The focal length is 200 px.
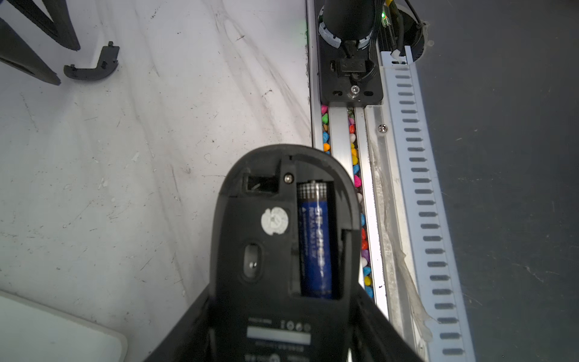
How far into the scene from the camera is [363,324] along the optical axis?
75 mm

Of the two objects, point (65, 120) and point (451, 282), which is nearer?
point (451, 282)

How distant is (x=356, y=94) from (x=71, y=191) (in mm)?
304

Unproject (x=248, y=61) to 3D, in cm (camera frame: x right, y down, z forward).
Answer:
(-4.4, -13.2, 24.6)

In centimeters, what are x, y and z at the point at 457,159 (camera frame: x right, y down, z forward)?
(18.8, -1.9, 22.1)

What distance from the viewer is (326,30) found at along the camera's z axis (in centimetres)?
23.6

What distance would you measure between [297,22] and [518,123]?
0.939 ft

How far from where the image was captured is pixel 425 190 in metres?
0.211

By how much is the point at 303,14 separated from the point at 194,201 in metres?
0.261

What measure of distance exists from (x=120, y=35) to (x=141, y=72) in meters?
0.061

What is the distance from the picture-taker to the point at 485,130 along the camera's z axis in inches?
9.09

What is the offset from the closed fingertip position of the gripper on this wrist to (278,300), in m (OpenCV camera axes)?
(-0.002, -0.010, -0.023)

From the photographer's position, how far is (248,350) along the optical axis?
71 millimetres

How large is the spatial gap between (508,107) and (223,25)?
0.358 m

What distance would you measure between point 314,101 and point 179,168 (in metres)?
0.162

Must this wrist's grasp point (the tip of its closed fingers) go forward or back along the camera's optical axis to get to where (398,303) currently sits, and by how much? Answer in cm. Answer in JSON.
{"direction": "forward", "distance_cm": 9.0}

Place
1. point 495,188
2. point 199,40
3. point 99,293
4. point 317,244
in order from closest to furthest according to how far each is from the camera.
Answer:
point 317,244 → point 99,293 → point 495,188 → point 199,40

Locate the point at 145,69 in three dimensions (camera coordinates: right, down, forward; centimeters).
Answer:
(-16.3, -12.0, 23.8)

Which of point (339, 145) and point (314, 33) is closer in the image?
point (339, 145)

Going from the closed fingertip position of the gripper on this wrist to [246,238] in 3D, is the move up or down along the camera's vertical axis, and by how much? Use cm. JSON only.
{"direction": "up", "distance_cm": 2.9}

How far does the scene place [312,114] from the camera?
23.3cm

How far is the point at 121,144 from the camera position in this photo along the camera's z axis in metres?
0.212

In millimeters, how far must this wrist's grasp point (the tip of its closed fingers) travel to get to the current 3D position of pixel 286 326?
24

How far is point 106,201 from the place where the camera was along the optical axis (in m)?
0.196

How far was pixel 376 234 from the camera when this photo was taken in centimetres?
20.2

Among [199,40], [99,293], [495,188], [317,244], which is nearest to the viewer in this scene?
[317,244]

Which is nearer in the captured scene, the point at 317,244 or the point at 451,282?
the point at 317,244
